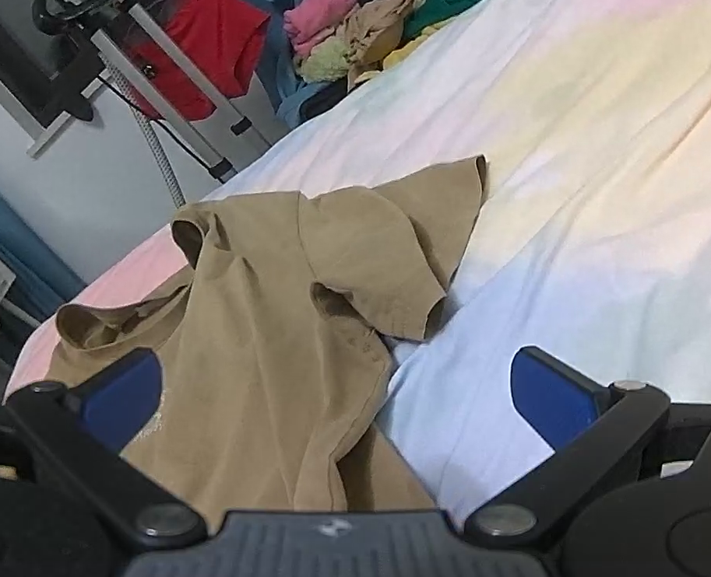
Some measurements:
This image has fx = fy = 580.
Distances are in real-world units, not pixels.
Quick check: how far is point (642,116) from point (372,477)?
Straight line: 26.0 cm.

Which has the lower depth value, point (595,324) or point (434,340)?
Point (595,324) is nearer.

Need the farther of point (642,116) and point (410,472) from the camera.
The more distant is point (642,116).

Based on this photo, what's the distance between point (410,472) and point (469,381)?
roughly 5.3 cm

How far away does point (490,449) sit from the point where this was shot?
Around 24.4 cm.

